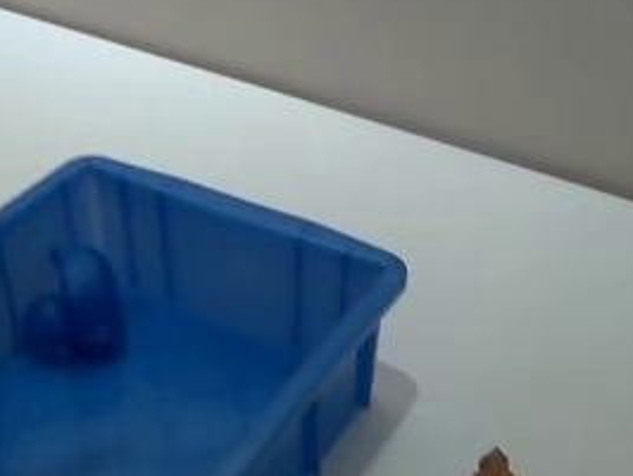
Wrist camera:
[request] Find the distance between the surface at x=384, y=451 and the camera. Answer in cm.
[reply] The camera is 40.6 cm from the surface at x=384, y=451.
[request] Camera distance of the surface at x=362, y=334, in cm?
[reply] Approximately 36.5 cm.
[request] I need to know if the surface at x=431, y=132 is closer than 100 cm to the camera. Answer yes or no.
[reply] yes
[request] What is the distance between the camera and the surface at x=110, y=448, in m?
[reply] Close to 0.396 m.
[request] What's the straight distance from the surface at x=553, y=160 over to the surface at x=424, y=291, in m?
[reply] roughly 0.158 m
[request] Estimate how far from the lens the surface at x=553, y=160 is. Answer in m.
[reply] Roughly 0.602 m.
